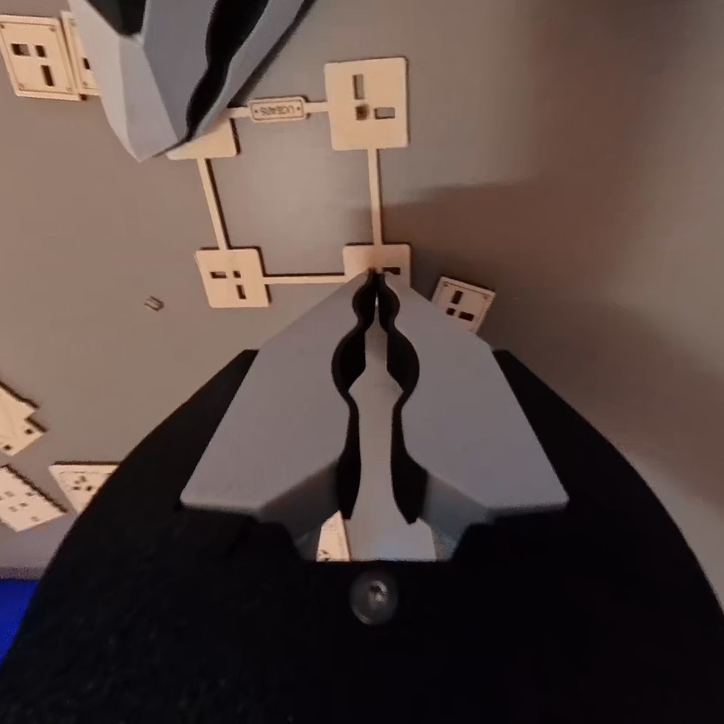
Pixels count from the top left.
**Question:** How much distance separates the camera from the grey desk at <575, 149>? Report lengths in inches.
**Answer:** About 4.8 inches.

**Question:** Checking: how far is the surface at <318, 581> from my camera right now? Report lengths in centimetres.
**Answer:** About 5.5 centimetres from the camera.

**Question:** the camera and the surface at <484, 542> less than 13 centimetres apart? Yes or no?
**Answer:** yes

